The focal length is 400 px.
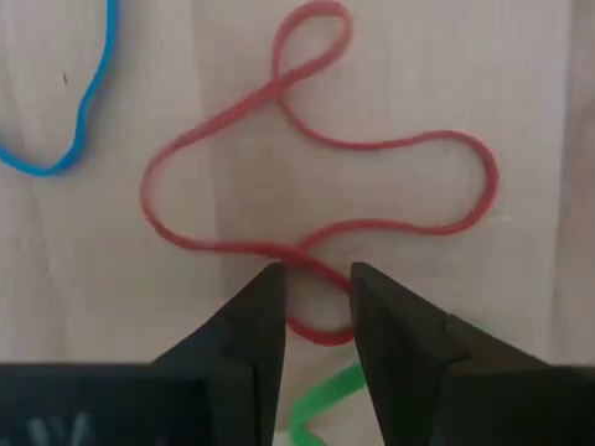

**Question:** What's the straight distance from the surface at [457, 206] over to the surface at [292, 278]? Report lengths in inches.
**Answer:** approximately 1.9 in

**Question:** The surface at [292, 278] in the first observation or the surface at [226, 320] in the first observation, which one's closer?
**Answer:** the surface at [226, 320] in the first observation

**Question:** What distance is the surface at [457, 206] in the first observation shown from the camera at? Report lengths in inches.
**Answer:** approximately 4.3 in

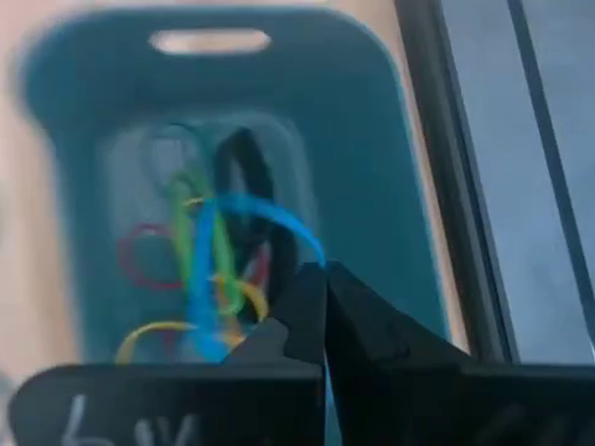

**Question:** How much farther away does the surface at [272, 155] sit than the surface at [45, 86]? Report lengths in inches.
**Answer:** approximately 3.3 in

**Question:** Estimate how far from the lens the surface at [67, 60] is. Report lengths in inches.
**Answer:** approximately 5.4 in

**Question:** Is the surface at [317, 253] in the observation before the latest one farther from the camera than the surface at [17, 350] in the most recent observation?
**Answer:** no

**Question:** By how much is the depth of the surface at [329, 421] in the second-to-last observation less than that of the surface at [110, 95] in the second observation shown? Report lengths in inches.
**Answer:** 2.0 in

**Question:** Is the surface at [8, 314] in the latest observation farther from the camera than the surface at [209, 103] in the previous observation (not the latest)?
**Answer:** yes

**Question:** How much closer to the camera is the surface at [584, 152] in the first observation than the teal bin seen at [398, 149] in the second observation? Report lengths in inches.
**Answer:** 2.6 in

